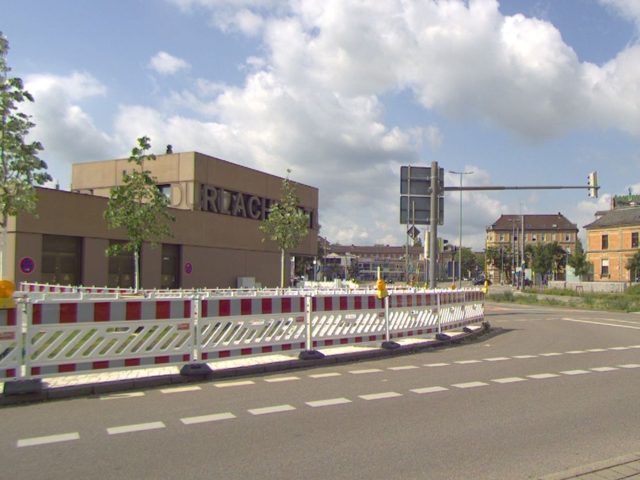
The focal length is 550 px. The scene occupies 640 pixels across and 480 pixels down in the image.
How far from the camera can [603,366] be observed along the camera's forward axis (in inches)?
324

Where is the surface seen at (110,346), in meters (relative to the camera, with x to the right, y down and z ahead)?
(-4.37, 2.16, 12.08)

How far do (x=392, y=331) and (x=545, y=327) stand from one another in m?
6.31

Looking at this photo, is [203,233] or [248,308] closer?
[248,308]

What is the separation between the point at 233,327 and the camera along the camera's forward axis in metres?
16.0

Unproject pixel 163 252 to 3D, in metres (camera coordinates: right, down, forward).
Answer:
(-7.55, 0.61, 27.92)

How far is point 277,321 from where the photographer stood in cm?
1768

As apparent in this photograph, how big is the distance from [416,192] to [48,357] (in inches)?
641

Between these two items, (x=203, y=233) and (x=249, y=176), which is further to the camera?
(x=249, y=176)

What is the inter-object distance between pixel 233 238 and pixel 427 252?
13182mm

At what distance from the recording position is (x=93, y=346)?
1199 cm

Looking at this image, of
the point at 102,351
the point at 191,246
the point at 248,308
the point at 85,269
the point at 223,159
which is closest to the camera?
the point at 248,308

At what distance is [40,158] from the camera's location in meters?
12.0

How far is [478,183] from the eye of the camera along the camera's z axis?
23287 millimetres

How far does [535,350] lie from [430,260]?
12359 mm

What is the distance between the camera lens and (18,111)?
11627 millimetres

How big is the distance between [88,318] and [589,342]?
31.6 feet

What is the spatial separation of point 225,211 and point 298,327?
57.4ft

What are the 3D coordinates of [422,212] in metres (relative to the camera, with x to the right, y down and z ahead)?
(4.36, -1.13, 23.26)

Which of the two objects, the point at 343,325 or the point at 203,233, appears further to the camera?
the point at 203,233

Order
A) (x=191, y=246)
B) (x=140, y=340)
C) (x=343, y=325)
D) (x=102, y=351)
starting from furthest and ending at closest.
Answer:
1. (x=191, y=246)
2. (x=343, y=325)
3. (x=140, y=340)
4. (x=102, y=351)

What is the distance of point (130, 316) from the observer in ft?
25.9

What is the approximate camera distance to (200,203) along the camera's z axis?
2998 cm
